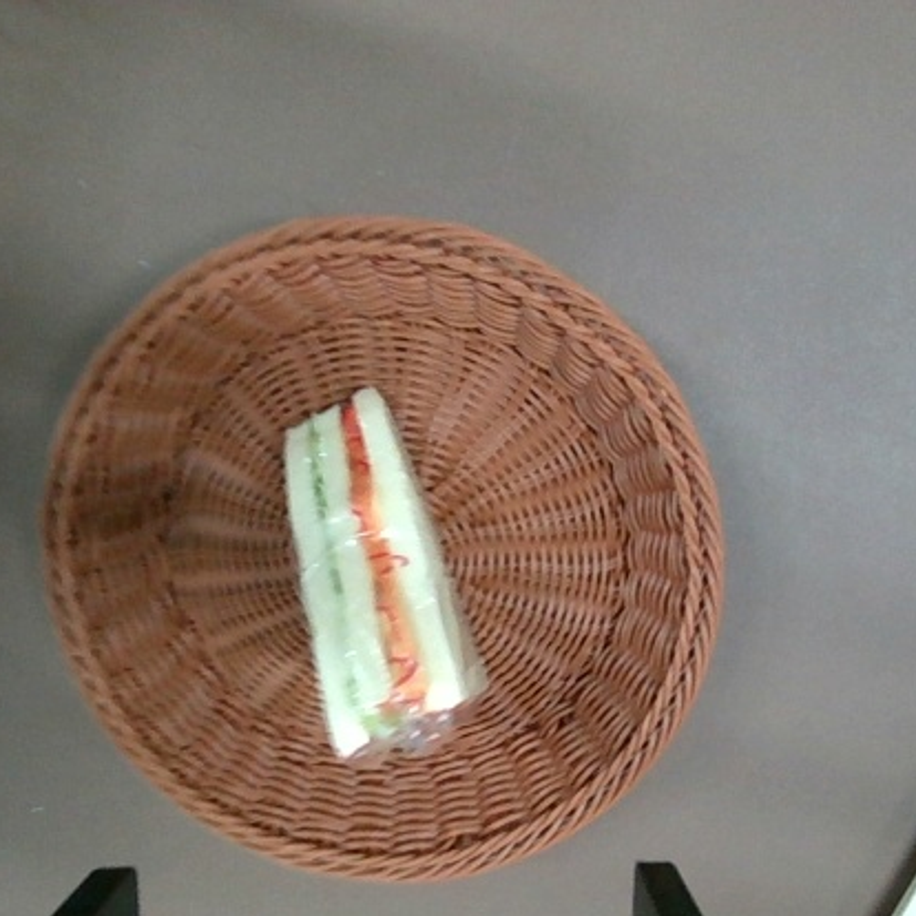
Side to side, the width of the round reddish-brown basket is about 290 millimetres.
